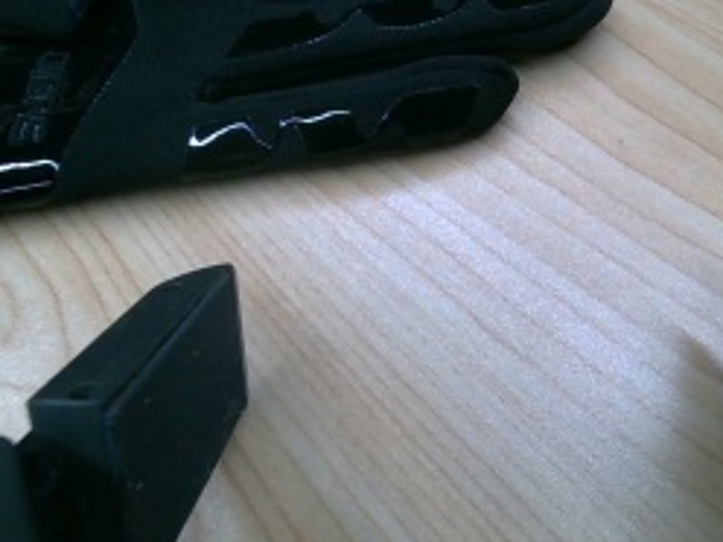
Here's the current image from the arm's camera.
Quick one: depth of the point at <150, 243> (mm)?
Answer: 121 millimetres
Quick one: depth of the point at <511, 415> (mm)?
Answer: 99 millimetres
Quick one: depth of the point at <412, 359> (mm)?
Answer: 105 millimetres
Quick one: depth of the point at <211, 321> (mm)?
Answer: 81 millimetres
